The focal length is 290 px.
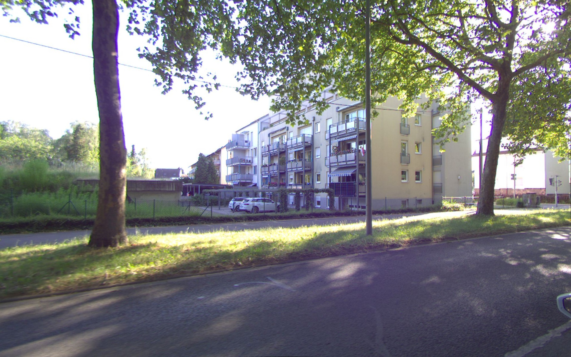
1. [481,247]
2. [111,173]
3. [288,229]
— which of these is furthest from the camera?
[288,229]

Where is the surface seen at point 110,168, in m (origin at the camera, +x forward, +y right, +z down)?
(5.92, -3.58, -0.24)

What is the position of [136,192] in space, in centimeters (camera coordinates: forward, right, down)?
(1680, -867, 66)

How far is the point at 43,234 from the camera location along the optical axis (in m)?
9.39

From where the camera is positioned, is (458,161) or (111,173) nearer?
(111,173)

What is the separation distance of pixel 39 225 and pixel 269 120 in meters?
38.5

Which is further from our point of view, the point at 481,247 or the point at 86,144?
the point at 86,144

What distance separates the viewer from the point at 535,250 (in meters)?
6.89

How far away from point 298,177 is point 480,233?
2817 cm

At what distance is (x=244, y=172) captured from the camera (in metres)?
48.7

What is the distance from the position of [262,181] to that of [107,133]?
123 ft

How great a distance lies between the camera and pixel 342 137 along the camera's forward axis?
88.7 ft

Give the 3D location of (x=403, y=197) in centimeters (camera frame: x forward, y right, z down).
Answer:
(2831, 1120, 157)

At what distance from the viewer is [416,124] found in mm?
29192

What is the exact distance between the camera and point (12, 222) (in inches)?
407

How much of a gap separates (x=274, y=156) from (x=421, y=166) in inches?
813

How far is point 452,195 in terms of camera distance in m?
29.9

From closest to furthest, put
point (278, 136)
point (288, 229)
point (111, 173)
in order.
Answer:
point (111, 173)
point (288, 229)
point (278, 136)

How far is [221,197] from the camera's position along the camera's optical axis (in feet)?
142

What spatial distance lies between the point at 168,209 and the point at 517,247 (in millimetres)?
14520

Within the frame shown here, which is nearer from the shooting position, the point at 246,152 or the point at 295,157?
the point at 295,157

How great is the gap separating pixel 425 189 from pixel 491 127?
16.6m

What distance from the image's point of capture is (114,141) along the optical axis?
5.85m
